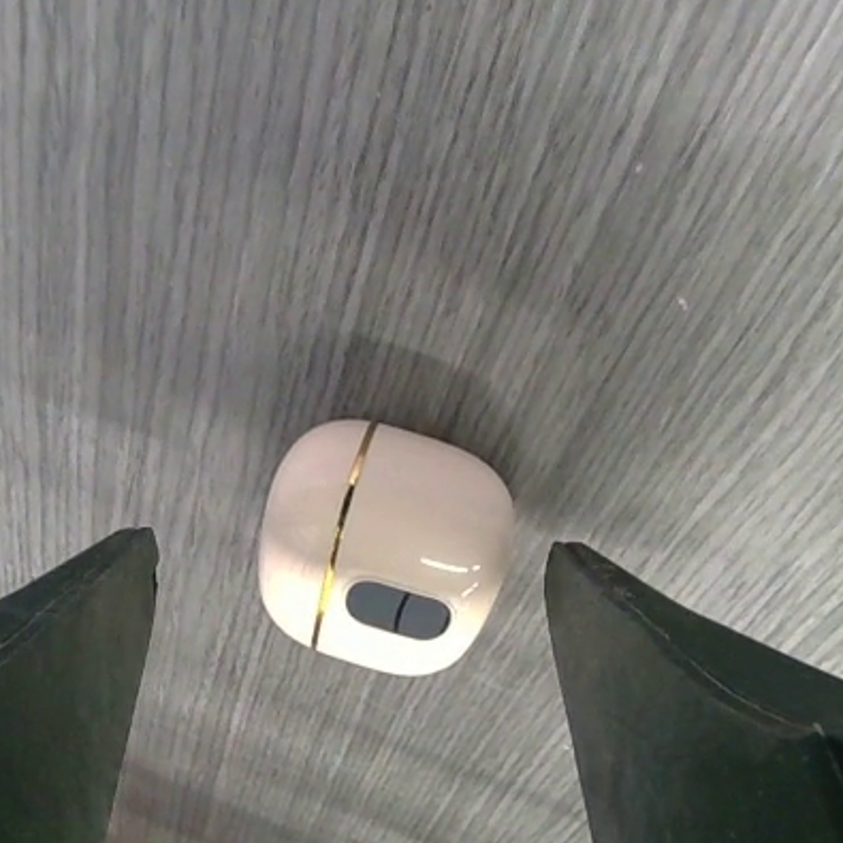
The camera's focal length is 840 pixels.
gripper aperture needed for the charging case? 0.042 m.
